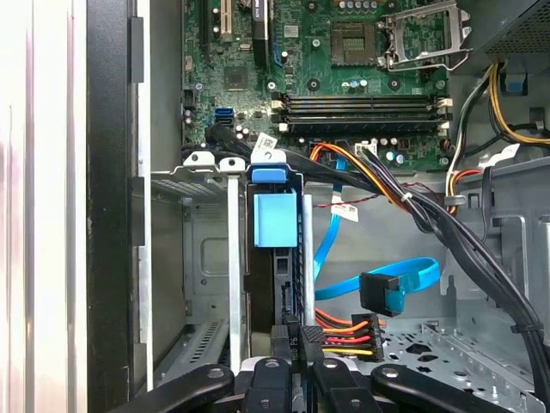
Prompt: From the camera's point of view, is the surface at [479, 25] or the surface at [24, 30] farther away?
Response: the surface at [24, 30]

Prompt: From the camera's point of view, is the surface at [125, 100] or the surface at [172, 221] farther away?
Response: the surface at [172, 221]

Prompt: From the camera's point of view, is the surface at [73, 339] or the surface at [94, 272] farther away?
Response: the surface at [73, 339]

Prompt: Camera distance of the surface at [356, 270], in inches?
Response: 12.8 in

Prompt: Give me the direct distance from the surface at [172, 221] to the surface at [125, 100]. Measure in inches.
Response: 5.8 in

